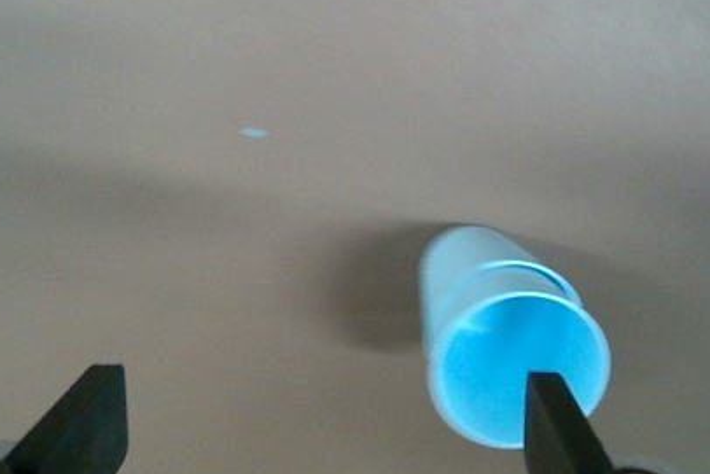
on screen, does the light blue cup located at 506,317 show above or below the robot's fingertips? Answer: above
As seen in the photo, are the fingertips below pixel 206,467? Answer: no
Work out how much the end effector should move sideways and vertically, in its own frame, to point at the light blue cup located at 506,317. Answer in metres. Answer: right: 0.09 metres, down: 0.05 metres
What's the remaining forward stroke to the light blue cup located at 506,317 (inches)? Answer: 8 inches
